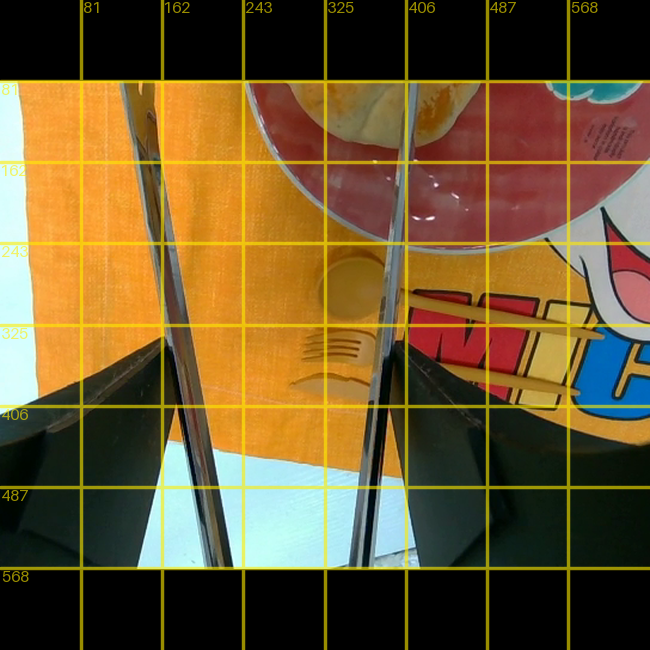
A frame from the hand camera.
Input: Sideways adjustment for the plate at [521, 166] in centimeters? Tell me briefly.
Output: Just about 11.7 cm right.
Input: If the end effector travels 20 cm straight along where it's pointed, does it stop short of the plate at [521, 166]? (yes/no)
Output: no
